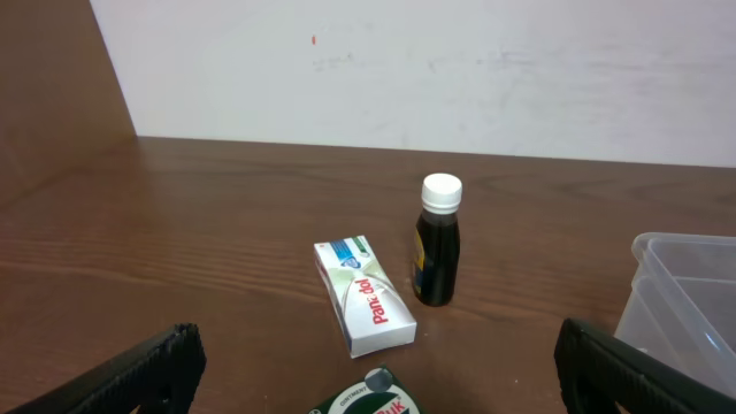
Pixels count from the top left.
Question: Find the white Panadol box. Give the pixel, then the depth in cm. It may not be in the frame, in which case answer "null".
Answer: (362, 292), 29 centimeters

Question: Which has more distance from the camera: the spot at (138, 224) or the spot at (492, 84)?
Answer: The spot at (492, 84).

